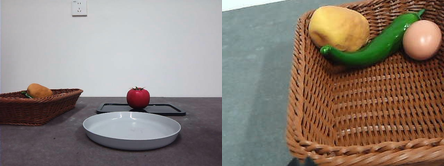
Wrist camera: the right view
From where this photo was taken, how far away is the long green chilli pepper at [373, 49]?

14.7 in

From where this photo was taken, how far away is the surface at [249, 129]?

12.7 in

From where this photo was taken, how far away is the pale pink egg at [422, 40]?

14.1 in

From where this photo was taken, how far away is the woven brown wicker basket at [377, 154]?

7.6 in

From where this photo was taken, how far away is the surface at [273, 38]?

20.9 in

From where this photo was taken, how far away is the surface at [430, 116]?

11.7 in

